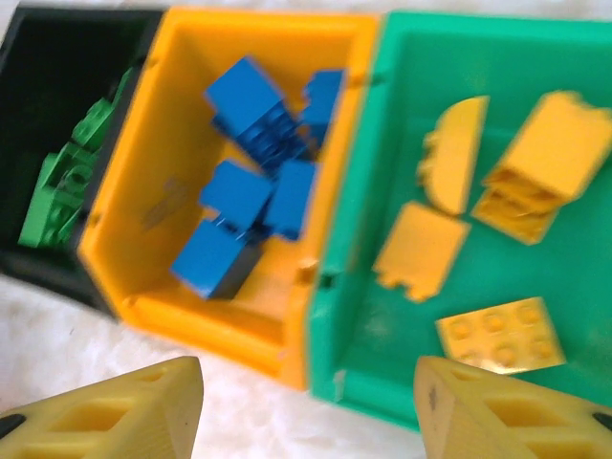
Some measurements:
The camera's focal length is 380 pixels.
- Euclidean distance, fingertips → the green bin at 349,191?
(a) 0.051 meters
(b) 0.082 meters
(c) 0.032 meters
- b
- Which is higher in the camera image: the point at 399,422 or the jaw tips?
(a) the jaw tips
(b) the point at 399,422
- a
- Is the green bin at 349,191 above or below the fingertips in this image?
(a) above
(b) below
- a
